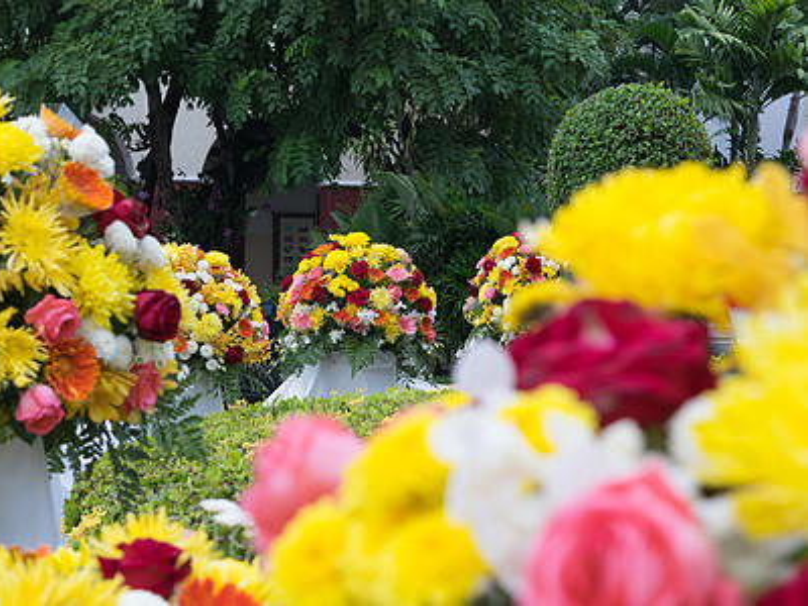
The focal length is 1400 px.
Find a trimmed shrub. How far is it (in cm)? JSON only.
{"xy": [221, 463], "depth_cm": 420.7}
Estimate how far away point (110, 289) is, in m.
3.237
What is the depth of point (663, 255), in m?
2.238
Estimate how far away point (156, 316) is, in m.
3.255
